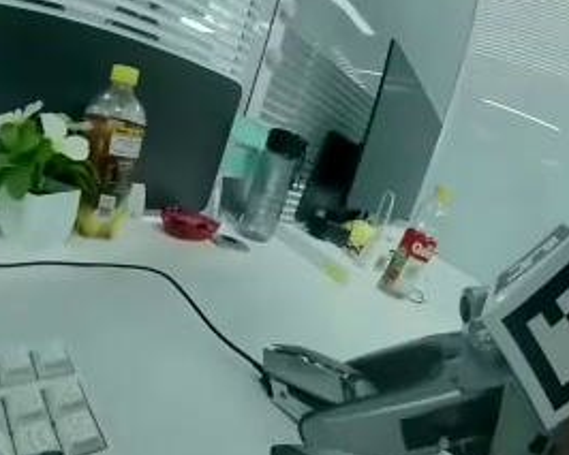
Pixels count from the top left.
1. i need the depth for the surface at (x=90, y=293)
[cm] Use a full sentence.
The surface at (x=90, y=293) appears at a camera distance of 23.8 centimetres.
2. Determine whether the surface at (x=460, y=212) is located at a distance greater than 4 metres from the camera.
no
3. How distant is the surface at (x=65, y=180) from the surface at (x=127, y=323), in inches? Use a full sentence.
From the surface at (x=127, y=323) to the surface at (x=65, y=180) it is 7.2 inches.
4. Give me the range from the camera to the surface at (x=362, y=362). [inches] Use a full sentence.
The distance between the lens and the surface at (x=362, y=362) is 9.9 inches.
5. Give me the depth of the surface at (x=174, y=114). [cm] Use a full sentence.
In this image, the depth of the surface at (x=174, y=114) is roughly 45.8 centimetres.
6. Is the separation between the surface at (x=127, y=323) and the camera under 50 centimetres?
yes
